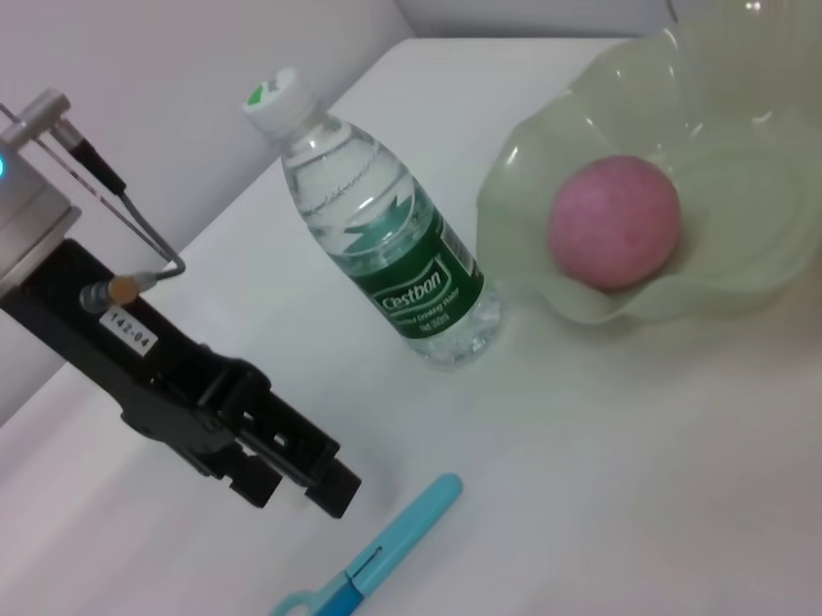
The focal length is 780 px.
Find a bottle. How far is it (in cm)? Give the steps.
Position in the image: (379, 238)
Edges: (265, 82), (478, 353)
Apparent size = √((478 − 265)² + (353 − 82)²) = 345 px
Physical size ≈ 17.8 cm
Depth = focal length × physical size / apparent size = 780 × 17.8 / 345 = 40.2 cm
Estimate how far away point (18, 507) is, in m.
0.61
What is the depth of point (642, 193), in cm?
36.5
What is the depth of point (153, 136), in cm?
75.9
